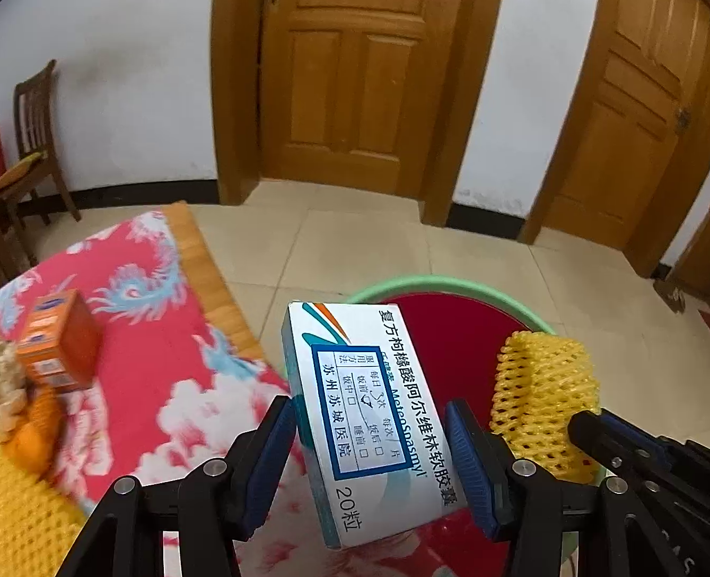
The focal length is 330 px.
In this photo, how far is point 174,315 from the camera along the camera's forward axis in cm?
20.2

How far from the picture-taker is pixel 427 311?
28.0 cm

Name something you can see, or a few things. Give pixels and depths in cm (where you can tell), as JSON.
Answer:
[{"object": "orange box", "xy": [60, 340]}, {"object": "table", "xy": [168, 327], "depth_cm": 19.4}, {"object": "white box", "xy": [365, 407], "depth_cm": 10.3}]

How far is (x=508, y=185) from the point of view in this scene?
3.907 ft

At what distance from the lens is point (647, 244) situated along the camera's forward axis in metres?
1.288

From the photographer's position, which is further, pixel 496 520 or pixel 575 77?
pixel 575 77

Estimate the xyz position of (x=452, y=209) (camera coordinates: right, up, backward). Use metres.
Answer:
(0.400, 0.335, -1.294)

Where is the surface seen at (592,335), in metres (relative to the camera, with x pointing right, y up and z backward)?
(0.892, -0.158, -0.992)

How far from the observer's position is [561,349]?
0.154m

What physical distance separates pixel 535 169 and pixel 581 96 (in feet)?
1.273

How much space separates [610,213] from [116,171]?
2.575m

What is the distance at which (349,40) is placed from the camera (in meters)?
1.060

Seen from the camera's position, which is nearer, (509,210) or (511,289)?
(511,289)

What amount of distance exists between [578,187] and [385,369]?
1711 millimetres

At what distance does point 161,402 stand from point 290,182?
151.1cm

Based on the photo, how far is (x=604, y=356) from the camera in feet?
3.026

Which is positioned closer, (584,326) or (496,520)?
(496,520)

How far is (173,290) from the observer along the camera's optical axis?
0.715 feet
